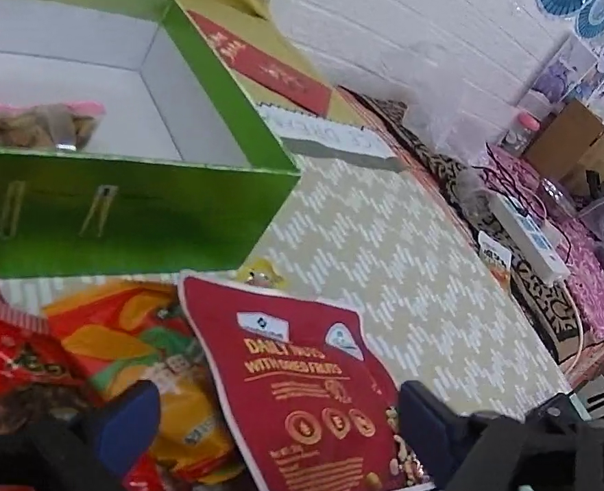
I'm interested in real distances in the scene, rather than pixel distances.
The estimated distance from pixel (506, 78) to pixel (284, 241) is 1.107 m.
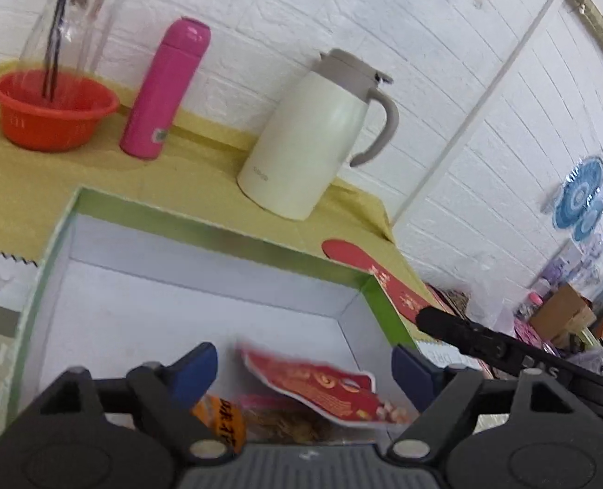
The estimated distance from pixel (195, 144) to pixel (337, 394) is 0.439 m.
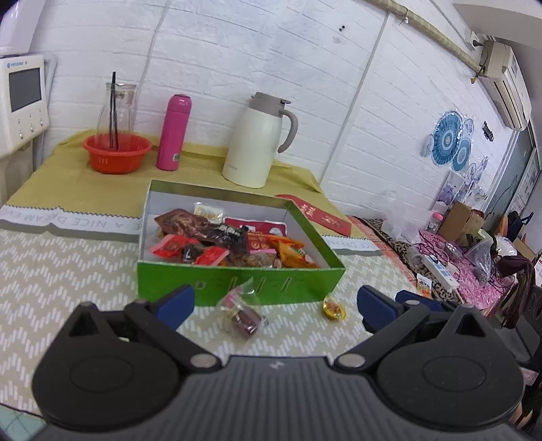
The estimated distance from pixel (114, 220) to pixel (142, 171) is 0.236 m.
